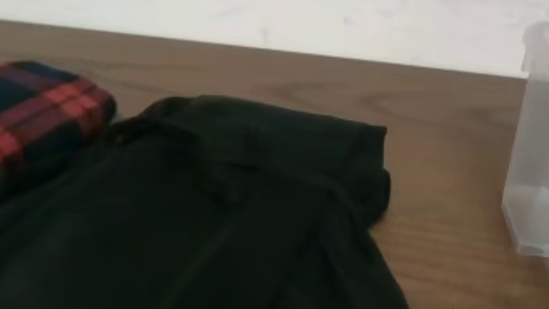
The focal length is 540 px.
### Which one is closer up, the spot at <94, 114> or the spot at <7, 57>?
The spot at <94, 114>

### dist the spot at <134, 187> to the spot at <62, 4>? A rough figure will do. Spell it out.
Thirty-nine centimetres

### Where along the depth axis is the spot at <39, 144>, counting from the camera? A rough figure will do. Spell it out.
Thirty-five centimetres

